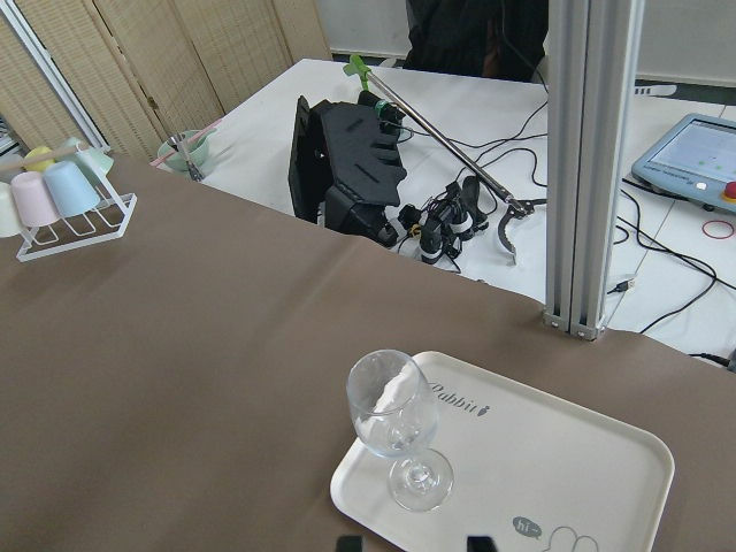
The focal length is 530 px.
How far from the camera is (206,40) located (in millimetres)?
2046

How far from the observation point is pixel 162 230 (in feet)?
3.382

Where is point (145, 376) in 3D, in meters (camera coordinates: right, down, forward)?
(-0.328, 0.150, 0.778)

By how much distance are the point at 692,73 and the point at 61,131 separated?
2408mm

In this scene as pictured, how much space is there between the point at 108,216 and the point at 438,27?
0.983 metres

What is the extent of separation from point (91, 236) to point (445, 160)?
0.747 meters

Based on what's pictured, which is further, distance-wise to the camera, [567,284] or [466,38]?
[466,38]

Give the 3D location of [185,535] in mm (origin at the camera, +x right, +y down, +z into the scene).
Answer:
(-207, 294, 598)

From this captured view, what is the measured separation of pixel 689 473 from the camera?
51.9 cm

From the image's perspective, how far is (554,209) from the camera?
0.537 metres

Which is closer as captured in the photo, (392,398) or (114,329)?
(392,398)

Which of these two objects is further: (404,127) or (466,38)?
(466,38)

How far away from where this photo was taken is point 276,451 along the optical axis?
0.643 m

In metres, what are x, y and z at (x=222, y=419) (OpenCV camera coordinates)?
(-0.192, 0.189, 0.695)

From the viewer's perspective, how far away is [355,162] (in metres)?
0.970

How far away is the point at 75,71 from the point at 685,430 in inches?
70.81

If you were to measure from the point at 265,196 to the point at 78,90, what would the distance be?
0.886m

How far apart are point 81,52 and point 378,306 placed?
1.409 meters

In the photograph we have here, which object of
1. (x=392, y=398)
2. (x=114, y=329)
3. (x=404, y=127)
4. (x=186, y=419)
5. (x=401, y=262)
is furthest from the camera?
(x=404, y=127)

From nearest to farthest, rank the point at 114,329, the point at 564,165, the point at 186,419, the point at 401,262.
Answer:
the point at 564,165, the point at 186,419, the point at 401,262, the point at 114,329

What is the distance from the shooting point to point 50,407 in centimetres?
78.0

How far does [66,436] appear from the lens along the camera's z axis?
73.5cm

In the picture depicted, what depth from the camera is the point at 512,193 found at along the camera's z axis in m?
1.027
